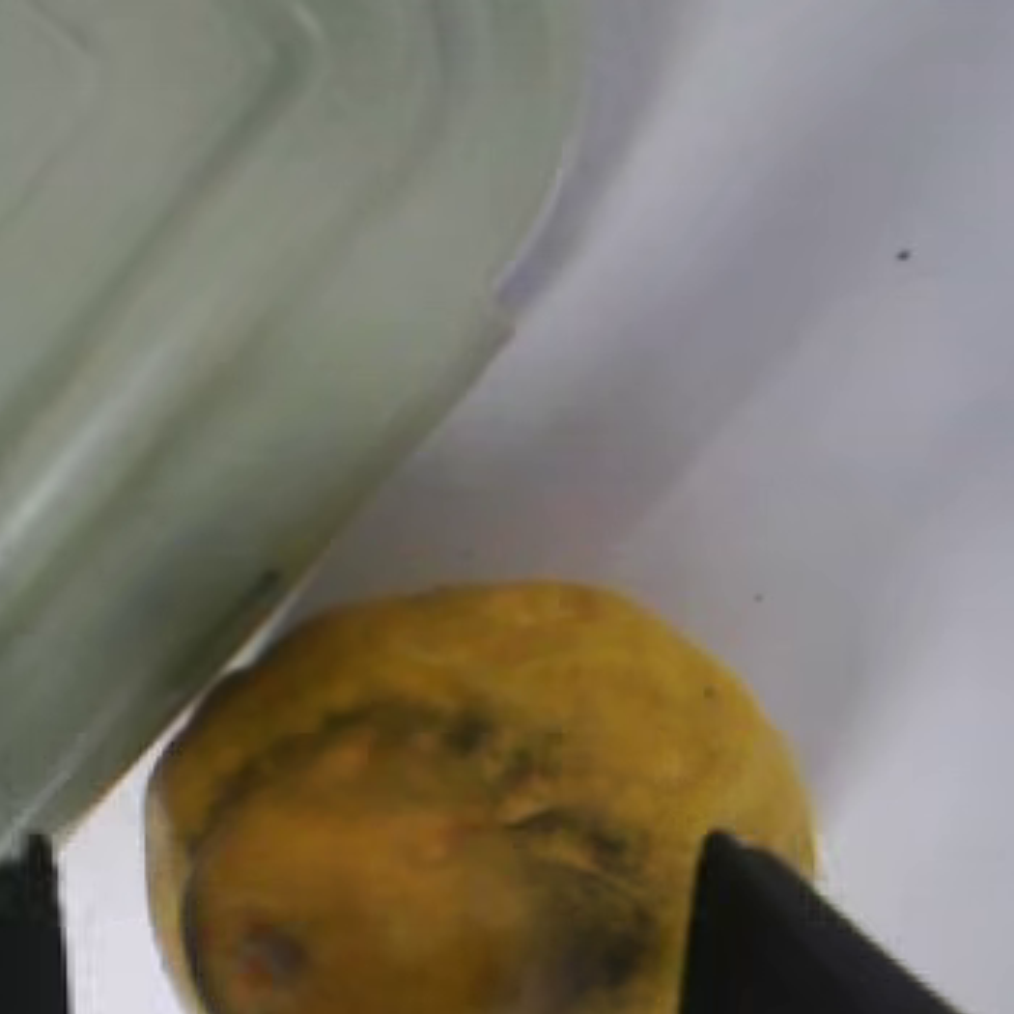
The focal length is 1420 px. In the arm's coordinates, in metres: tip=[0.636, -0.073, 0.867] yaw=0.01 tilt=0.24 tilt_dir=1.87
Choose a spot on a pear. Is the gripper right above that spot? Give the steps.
Pear: pixel (467, 896)
Going straight down, the gripper lands at: (375, 941)
Error right in the image ≈ 0.008 m
Error up in the image ≈ 0.004 m
Image right, in the arm's axes = (cos(yaw), sin(yaw)) = (cos(0.01), sin(0.01)) = (1.000, 0.010)
Image up, in the arm's axes = (-sin(yaw), cos(yaw)) = (-0.010, 1.000)
Move = error right × image right + error up × image up = 0.008 × (1.000, 0.010) + 0.004 × (-0.010, 1.000) = (0.008, 0.004) m
Target = tip + move = (0.636, -0.073) + (0.008, 0.004) = (0.644, -0.069) m
Distance to move = √(0.008² + 0.004²) = 0.009 m
Lined up (within 0.02 m)? 0.009 < 0.02, so yes
